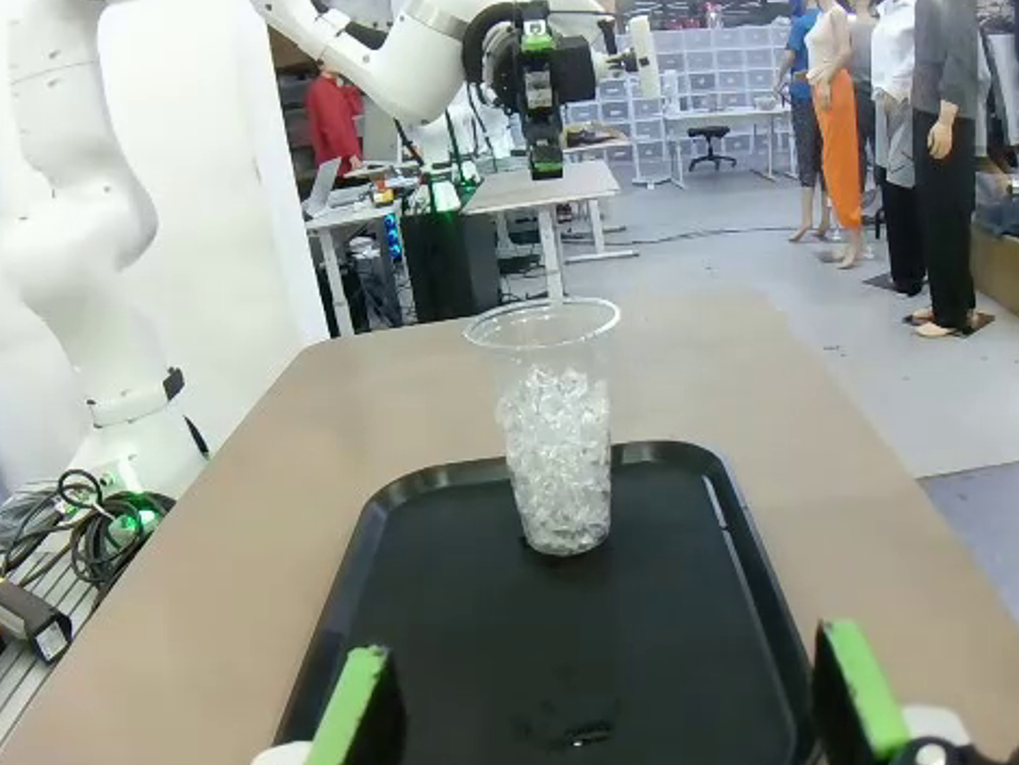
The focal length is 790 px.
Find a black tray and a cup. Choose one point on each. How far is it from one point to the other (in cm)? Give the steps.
Black tray: pixel (615, 690), depth ≈ 36.2 cm
Cup: pixel (548, 346), depth ≈ 42.7 cm
Offset across the image ≈ 17.1 cm
Depth offset = 42.7 - 36.2 = 6.5 cm
Straight-line distance = sqrt(offset across the image^2 + depth offset^2) = sqrt(17.1^2 + 6.5^2) = 18.3 cm
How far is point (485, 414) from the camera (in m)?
0.707
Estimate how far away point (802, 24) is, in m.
4.450
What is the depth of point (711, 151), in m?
5.792
